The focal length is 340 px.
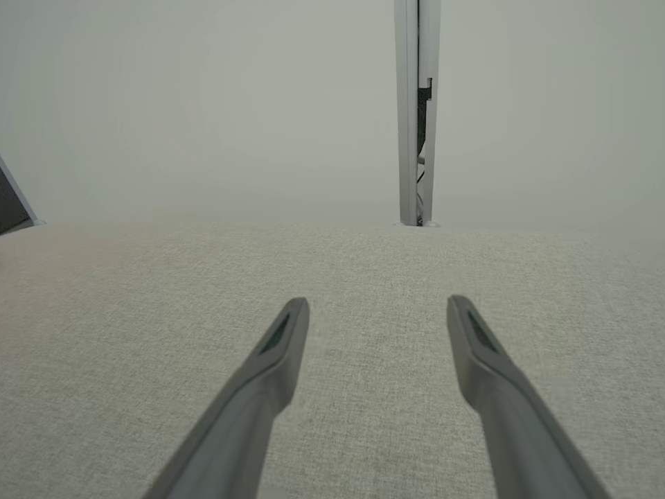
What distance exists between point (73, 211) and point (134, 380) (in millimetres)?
906

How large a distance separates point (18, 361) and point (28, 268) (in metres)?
0.196

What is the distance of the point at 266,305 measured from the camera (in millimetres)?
280

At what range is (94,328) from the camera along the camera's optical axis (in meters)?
0.282

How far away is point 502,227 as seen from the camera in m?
0.648

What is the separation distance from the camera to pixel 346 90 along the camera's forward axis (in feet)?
2.034

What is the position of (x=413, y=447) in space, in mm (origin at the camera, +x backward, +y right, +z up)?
(-163, 41, -100)

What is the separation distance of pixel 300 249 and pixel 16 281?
0.298 m

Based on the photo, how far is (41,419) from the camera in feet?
0.695

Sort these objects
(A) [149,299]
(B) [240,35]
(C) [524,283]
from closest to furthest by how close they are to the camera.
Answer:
(C) [524,283] < (A) [149,299] < (B) [240,35]

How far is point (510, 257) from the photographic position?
0.316 metres

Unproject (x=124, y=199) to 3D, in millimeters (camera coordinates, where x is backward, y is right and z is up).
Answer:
(-876, -487, 117)

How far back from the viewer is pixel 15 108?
83.5 centimetres

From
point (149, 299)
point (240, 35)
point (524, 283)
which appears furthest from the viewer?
point (240, 35)

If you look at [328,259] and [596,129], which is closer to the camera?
[328,259]

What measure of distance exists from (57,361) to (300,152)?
53.2cm

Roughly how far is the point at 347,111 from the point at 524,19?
0.308 metres

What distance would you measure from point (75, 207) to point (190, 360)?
0.904 metres

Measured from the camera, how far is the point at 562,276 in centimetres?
27.4

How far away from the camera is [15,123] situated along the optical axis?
855 millimetres

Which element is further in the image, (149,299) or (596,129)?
(596,129)

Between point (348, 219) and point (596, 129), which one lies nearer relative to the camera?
point (596, 129)

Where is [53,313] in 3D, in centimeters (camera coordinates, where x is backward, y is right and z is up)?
(-31.1, -23.6, -5.5)
